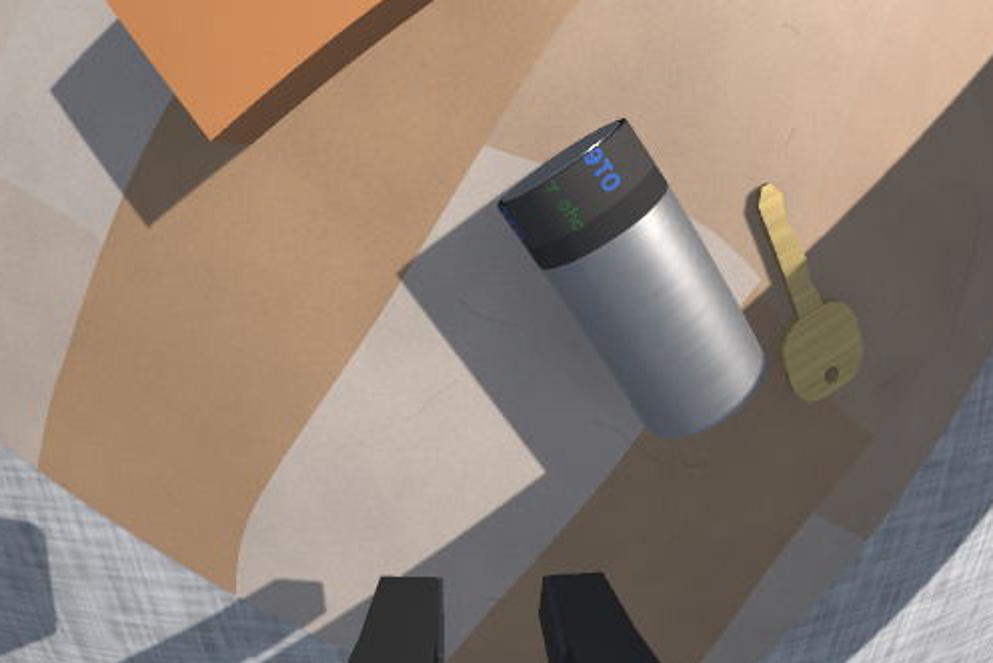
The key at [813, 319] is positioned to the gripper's right.
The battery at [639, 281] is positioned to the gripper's right.
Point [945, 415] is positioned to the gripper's right.
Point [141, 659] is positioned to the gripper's left.
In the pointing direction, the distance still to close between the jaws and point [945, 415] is 3 cm.
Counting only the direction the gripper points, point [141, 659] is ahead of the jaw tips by 3 cm.
